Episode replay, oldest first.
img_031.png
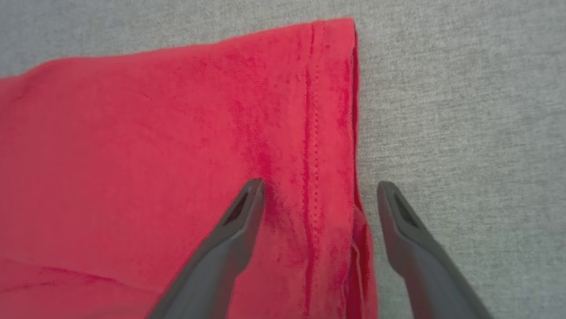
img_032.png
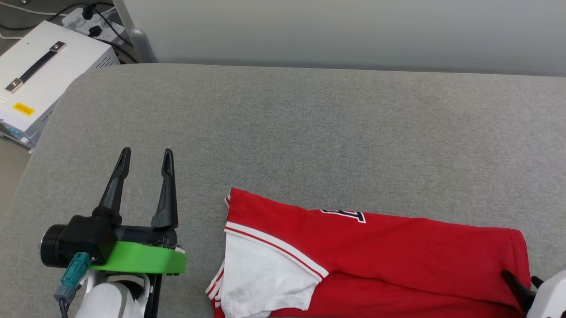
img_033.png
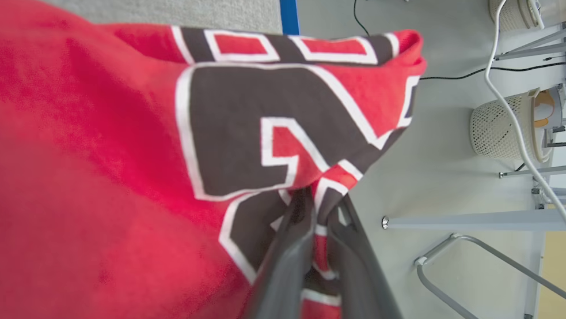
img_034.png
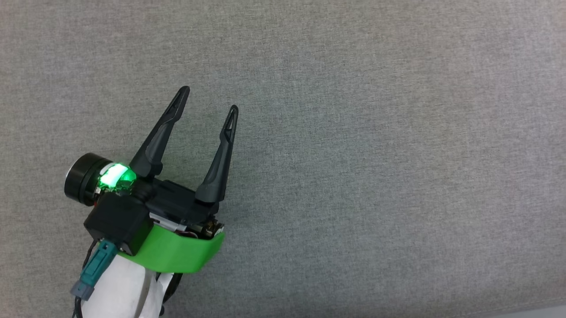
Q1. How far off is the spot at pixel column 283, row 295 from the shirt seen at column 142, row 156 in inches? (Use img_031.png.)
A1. ~3.5 in

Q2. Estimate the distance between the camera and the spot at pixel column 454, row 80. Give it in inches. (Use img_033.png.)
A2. Around 50.0 in.

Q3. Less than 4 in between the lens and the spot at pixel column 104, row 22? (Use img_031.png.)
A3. No.

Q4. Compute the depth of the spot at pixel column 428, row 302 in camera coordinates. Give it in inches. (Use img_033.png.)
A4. It's roughly 42.6 in from the lens.

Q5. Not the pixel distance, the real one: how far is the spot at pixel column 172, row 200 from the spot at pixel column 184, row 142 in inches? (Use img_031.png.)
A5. Roughly 1.1 in.

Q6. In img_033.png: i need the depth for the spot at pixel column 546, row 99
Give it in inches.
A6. Its depth is about 42.9 in.

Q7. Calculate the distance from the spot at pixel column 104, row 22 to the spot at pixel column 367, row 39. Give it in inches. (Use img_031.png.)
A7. It's about 5.5 in.

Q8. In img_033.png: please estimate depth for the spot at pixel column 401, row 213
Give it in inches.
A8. About 39.3 in.

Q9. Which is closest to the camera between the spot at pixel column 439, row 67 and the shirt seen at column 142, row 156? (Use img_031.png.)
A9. I'd say the spot at pixel column 439, row 67.

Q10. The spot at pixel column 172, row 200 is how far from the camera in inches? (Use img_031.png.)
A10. 5.2 in.

